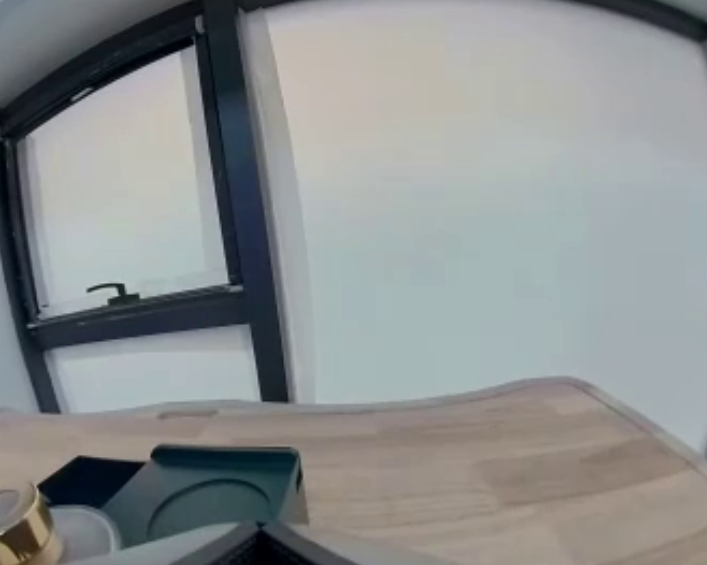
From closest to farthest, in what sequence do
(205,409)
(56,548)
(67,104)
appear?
(56,548)
(205,409)
(67,104)

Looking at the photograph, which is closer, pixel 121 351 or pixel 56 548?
pixel 56 548

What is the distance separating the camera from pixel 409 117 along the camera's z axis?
814mm

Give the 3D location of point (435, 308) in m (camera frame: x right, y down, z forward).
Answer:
(0.206, 0.061, 0.837)

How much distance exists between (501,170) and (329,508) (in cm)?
84.6

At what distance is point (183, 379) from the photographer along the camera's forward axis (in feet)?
2.61

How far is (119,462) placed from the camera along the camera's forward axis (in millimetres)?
220

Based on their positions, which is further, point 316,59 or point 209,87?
point 316,59

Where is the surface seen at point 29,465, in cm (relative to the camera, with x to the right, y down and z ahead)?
(-45.8, 24.3, 26.5)

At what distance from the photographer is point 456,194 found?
0.83 m

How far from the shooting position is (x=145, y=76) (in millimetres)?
765

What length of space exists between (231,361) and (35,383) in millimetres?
735

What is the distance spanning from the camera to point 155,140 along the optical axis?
78.3cm

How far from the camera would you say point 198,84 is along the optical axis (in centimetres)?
76.8

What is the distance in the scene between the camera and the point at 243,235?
728mm

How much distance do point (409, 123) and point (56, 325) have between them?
1.18m

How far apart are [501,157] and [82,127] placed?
116.8cm

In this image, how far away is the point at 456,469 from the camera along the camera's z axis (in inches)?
11.86

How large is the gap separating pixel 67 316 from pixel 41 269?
216 mm

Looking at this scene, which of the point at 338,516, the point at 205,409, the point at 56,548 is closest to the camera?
the point at 56,548

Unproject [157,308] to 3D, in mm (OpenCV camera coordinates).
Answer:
(-517, 52, 766)

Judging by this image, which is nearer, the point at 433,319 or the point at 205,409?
the point at 205,409

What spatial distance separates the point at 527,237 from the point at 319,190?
1.745 ft
